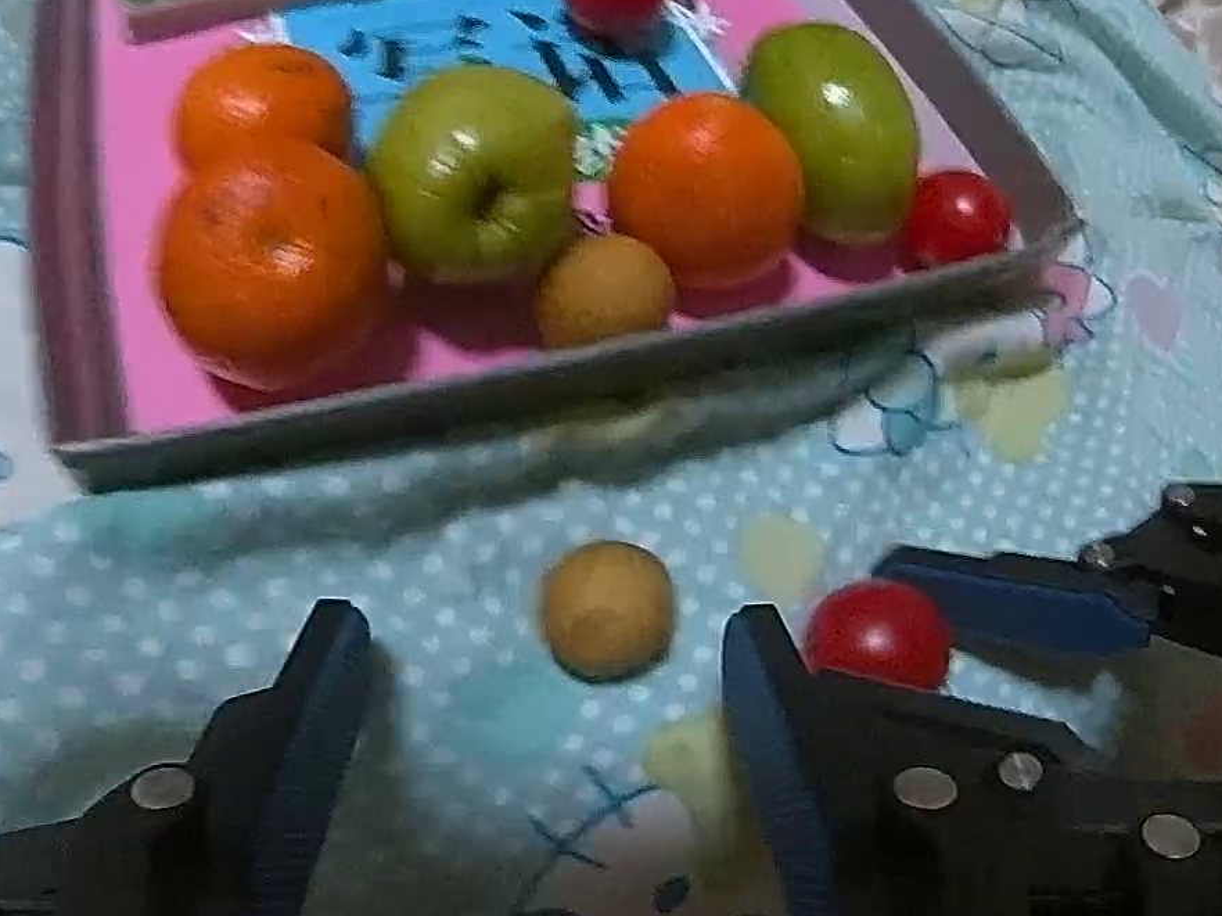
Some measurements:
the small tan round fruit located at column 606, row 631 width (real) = 1 inch
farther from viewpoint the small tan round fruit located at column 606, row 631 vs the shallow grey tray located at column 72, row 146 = the shallow grey tray
